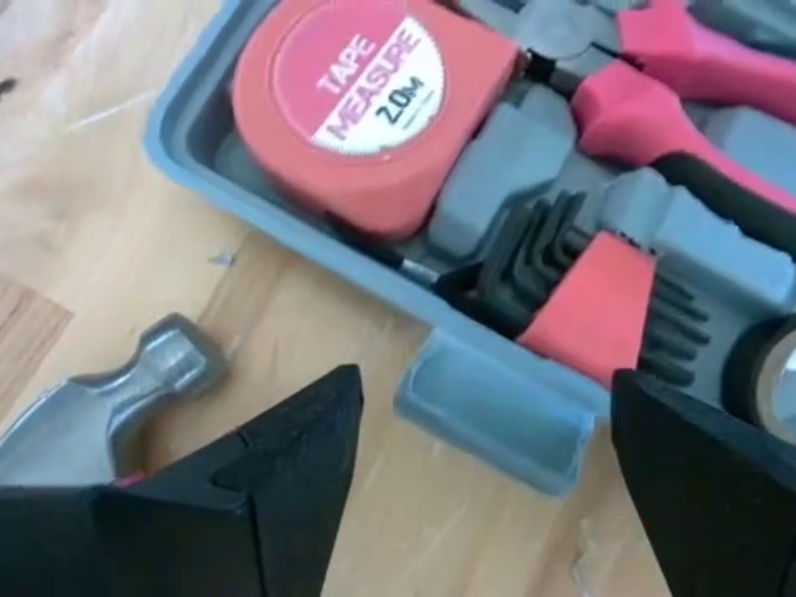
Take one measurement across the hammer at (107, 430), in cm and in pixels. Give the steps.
True size ≈ 2.6 cm
Opposite edges: (65, 380), (140, 468)
Apparent size = √((140 − 65)² + (468 − 380)²) = 116 px
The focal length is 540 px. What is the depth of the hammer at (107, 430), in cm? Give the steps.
Distance = focal length × true size / apparent size = 540 × 2.6 / 116 = 12.1 cm
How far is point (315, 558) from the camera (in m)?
0.080
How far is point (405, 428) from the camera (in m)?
0.138
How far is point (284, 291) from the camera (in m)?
0.143
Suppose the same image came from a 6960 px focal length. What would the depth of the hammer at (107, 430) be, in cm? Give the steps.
Distance = focal length × true size / apparent size = 6960 × 2.6 / 116 = 156.0 cm
